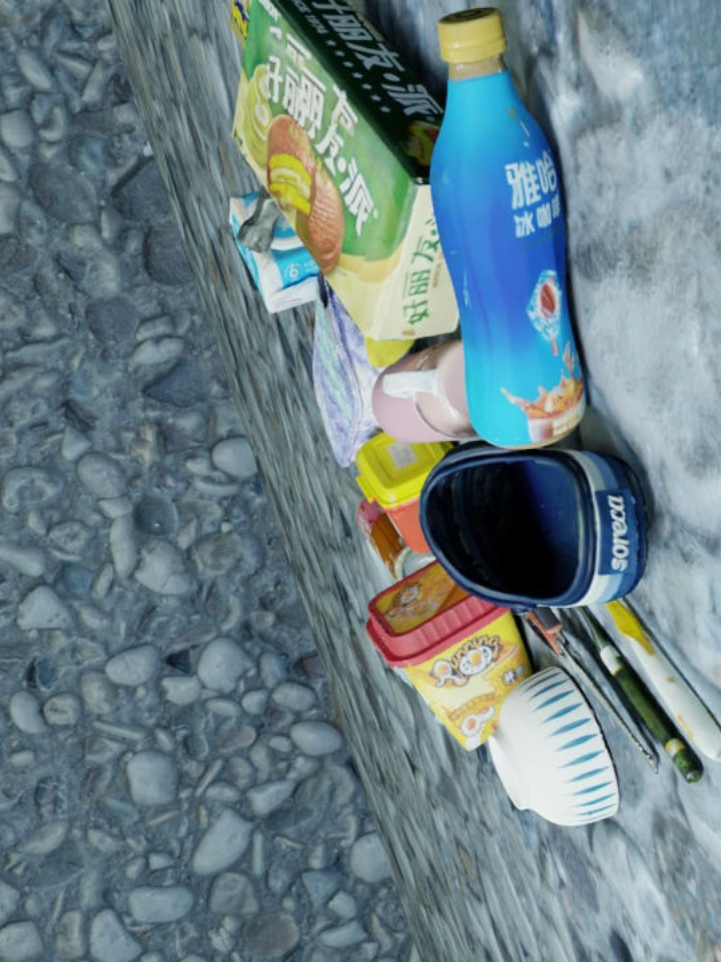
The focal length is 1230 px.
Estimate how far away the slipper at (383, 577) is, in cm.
131.3
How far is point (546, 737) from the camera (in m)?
0.874
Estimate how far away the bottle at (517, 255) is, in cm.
61.6
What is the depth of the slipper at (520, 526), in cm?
72.1
